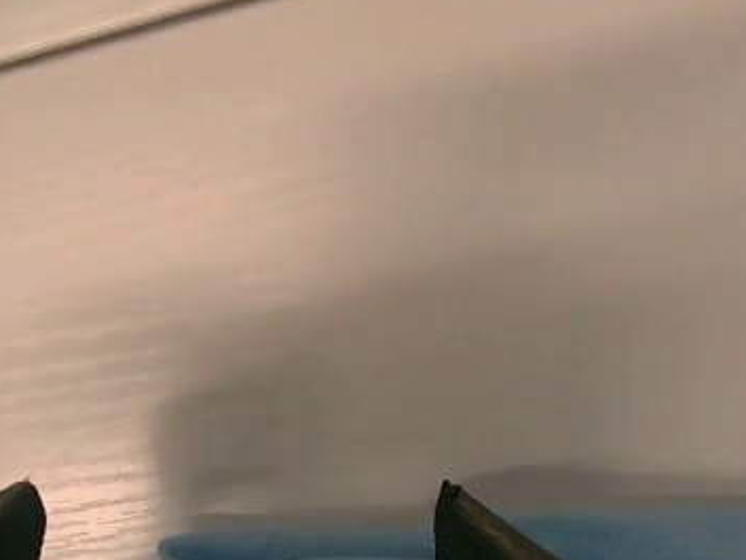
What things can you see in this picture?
Dark gripper tips, a blue object, a pale surface, a pale strip or edge
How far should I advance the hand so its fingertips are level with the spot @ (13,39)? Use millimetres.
109 millimetres
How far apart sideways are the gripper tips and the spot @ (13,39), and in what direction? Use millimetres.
55 millimetres to the left
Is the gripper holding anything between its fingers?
Nothing visible between them
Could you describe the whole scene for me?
Two dark gripper tips poke in from the bottom edge over a pale surface with a faint grain. Part of a blue object shows along the bottom, and a soft shadow spreads across much of the surface. A pale strip or edge crosses the top left corner.
